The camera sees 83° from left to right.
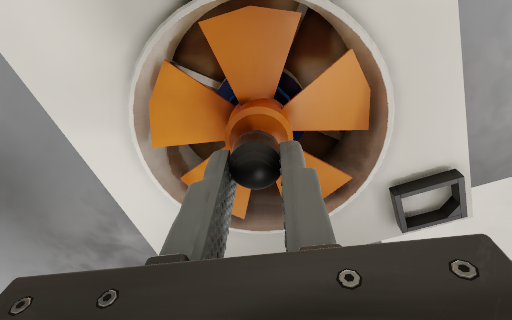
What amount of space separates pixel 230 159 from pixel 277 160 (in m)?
0.022

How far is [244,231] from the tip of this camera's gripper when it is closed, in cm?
7.8

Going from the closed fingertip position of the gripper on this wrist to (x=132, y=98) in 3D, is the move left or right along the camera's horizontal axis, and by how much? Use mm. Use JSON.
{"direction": "left", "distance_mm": 71}

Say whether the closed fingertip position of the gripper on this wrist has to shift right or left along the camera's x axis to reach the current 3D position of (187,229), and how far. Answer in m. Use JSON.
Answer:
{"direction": "left", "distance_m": 0.024}

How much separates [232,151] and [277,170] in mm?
23

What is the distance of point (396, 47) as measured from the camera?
0.509 feet

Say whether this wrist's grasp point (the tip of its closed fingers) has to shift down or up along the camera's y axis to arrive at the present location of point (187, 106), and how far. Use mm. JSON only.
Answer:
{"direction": "up", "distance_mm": 34}

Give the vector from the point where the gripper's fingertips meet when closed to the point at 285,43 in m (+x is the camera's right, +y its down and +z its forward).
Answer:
(0.016, -0.065, 0.008)

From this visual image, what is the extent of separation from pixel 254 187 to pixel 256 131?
2.8 centimetres

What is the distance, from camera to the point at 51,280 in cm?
7.0

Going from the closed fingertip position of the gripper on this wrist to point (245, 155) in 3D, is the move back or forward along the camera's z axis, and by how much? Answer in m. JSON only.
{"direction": "back", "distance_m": 0.021}

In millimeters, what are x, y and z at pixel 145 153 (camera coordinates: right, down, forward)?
(-71, -4, 188)

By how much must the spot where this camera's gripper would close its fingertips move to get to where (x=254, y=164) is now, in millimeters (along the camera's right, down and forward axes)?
(-1, 1, -22)

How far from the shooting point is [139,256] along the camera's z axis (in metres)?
0.350

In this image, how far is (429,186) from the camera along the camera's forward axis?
0.185 meters

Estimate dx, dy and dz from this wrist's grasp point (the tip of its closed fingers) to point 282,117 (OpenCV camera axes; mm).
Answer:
(14, -25, 9)

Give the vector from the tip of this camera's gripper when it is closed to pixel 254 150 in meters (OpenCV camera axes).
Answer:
(-0.001, -0.005, -0.021)

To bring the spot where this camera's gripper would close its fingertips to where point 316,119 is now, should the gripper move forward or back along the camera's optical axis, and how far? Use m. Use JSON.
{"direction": "forward", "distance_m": 0.028}

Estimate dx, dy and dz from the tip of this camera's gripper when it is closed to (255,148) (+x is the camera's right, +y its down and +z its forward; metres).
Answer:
(-0.001, -0.006, -0.021)

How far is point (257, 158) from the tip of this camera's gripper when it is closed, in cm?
2.2
